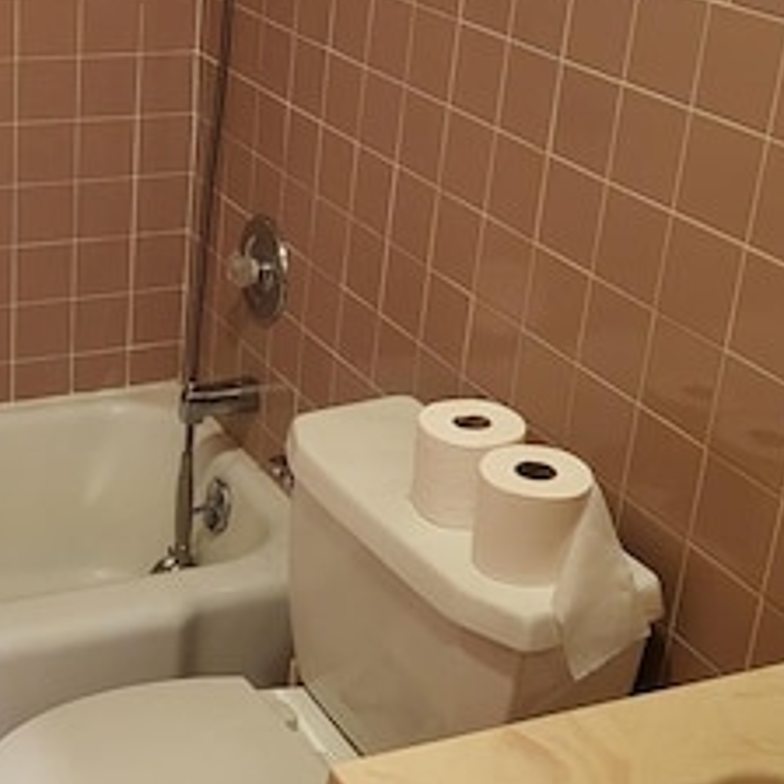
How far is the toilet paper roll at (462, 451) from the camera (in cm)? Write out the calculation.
Opposite edges: (463, 397), (463, 529)
Real span ≈ 13.3 cm
Span in pixels = 529 − 397 = 132 px
Focal length ≈ 1550 px
Depth = focal length × real span ÷ span in pixels = 1550 × 13.3 ÷ 132 = 156.2 cm
